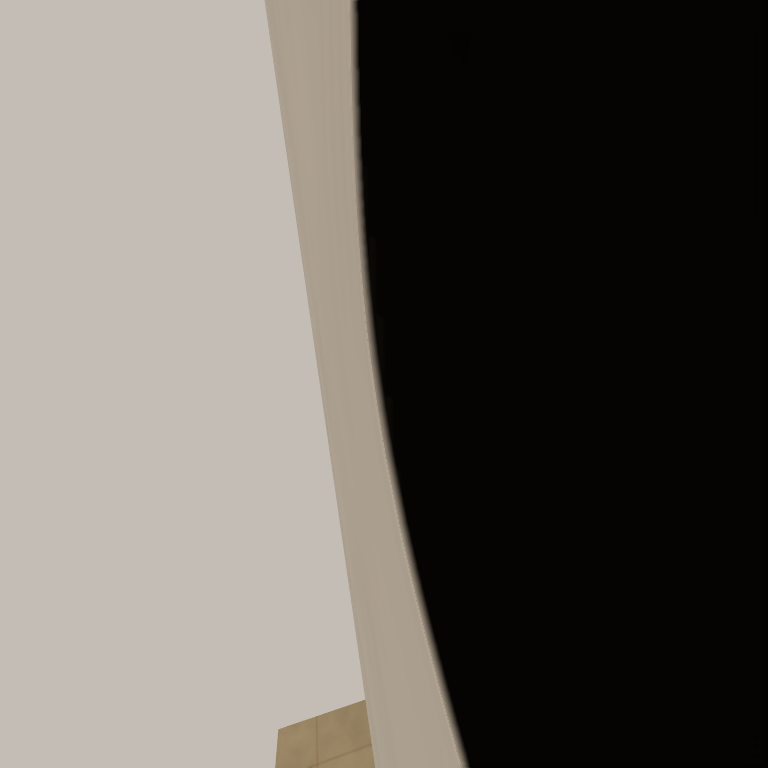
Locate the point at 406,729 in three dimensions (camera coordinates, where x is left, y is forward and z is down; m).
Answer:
(-0.002, 0.030, 0.032)

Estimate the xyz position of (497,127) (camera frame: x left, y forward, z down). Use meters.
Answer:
(-0.034, 0.097, -0.078)

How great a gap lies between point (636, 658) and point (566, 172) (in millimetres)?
115

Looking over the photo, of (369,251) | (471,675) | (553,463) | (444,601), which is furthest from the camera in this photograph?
(369,251)

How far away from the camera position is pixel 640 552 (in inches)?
2.77

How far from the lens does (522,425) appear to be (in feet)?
0.347

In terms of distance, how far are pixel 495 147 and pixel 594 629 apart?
0.142m

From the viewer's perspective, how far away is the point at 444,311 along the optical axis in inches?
6.04

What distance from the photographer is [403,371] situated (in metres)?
0.241

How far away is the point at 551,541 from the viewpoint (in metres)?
0.100

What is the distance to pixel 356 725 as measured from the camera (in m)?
1.651

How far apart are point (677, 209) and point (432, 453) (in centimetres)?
16.6

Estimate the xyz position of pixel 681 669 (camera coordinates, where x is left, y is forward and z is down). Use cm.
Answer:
(-6.0, 6.5, 5.8)

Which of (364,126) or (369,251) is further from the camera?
(369,251)

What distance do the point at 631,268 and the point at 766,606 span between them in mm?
60

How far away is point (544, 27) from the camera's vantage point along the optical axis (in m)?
0.075

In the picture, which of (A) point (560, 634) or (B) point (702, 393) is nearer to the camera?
(B) point (702, 393)

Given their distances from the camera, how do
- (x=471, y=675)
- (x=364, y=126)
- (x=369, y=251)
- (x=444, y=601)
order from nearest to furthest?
(x=471, y=675) < (x=444, y=601) < (x=364, y=126) < (x=369, y=251)

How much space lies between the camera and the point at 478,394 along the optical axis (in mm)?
132

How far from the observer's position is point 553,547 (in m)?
0.099

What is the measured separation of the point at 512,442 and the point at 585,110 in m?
0.091

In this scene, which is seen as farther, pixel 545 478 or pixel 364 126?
pixel 364 126

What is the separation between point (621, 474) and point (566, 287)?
0.046 meters
